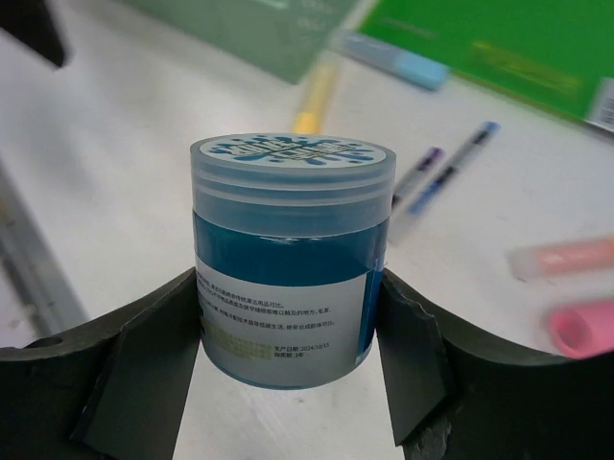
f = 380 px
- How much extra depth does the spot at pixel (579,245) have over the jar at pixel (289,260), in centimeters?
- 19.0 cm
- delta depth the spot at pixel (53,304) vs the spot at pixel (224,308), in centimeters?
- 22.0 cm
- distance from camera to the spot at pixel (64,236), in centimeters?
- 34.2 cm
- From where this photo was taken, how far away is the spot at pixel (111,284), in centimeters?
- 32.4 cm
